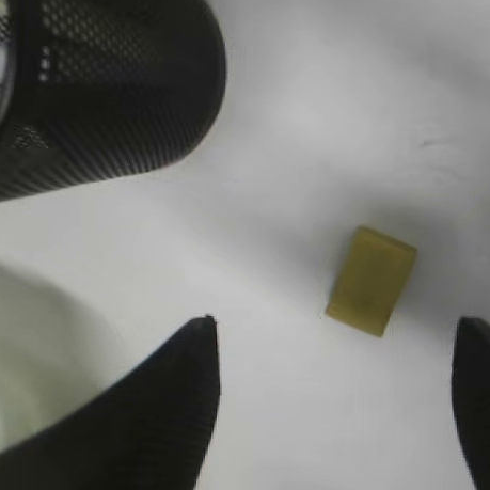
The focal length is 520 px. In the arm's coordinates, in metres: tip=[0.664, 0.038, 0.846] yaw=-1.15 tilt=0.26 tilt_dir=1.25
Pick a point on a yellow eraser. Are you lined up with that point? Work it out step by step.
Yellow eraser: pixel (372, 281)
Where the gripper would land: (367, 277)
Error right in the picture ≈ 0.001 m
Error up in the picture ≈ -0.002 m
Picture right, in the arm's axes = (cos(yaw), sin(yaw)) = (cos(-1.15), sin(-1.15)) = (0.408, -0.913)
Picture up, in the arm's axes = (-sin(yaw), cos(yaw)) = (0.913, 0.408)
Move = error right × picture right + error up × picture up = 0.001 × (0.408, -0.913) + (-0.002) × (0.913, 0.408) = (-0.001, -0.002) m
New position = tip + move = (0.664, 0.038) + (-0.001, -0.002) = (0.663, 0.036) m
Distance to move = √((-0.001)² + (-0.002)²) = 0.002 m
Lined up (within 0.02 m)? 0.002 < 0.02, so yes
